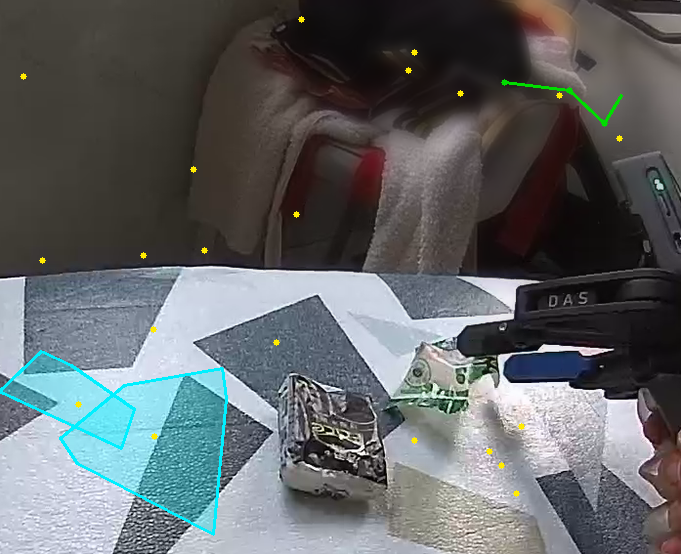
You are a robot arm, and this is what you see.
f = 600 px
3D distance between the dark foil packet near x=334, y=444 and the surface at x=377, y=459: 0.02 metres
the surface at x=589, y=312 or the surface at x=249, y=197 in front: The surface at x=589, y=312
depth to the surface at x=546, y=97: 1.00 metres
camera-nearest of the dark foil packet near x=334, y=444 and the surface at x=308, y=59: The dark foil packet near x=334, y=444
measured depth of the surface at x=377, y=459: 0.28 metres
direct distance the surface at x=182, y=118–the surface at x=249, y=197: 0.23 metres
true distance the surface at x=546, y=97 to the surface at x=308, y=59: 0.42 metres
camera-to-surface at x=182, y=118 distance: 1.14 metres
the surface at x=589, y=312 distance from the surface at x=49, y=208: 0.98 metres
